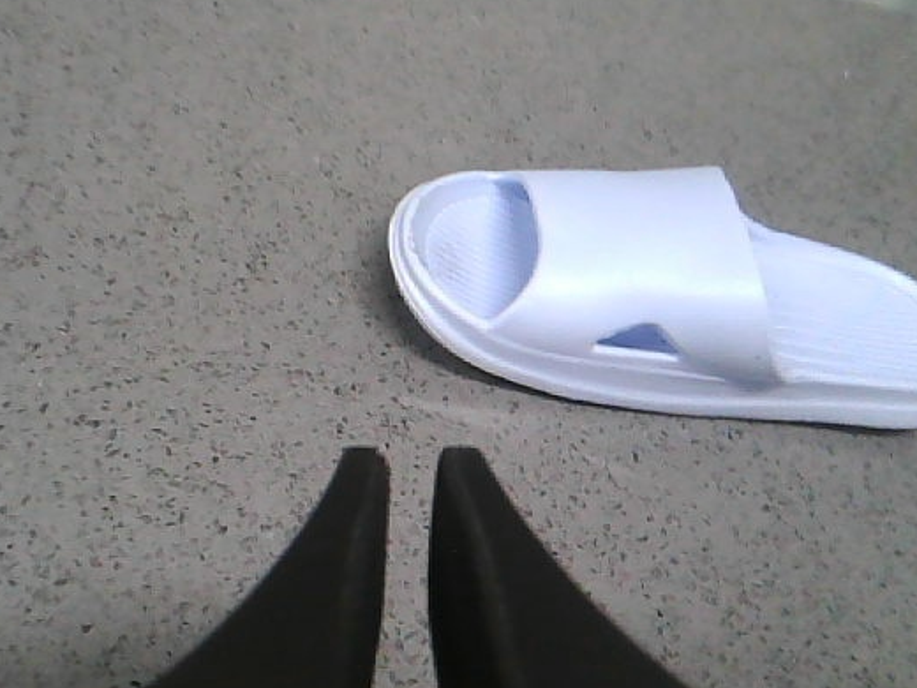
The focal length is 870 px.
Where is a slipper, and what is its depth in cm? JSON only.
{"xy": [603, 288], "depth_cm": 29.3}
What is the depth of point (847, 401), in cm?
32.2
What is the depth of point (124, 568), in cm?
23.4
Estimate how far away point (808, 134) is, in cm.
48.2
